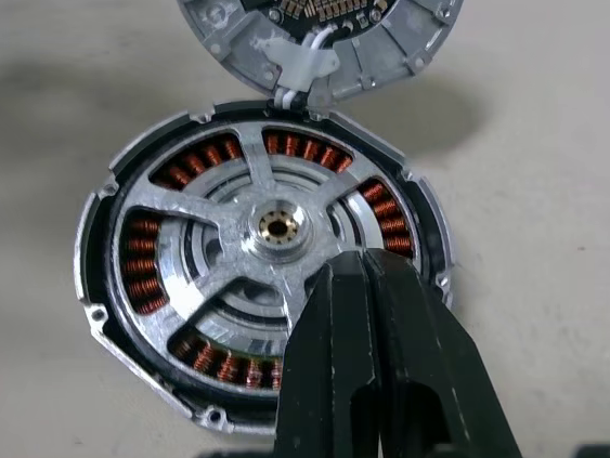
Query: So how far away from us is the spoked rotor at (x=276, y=225) in this picture? Tell me briefly. If it isn't there, say "unknown".
Result: Looks like 4.4 in.
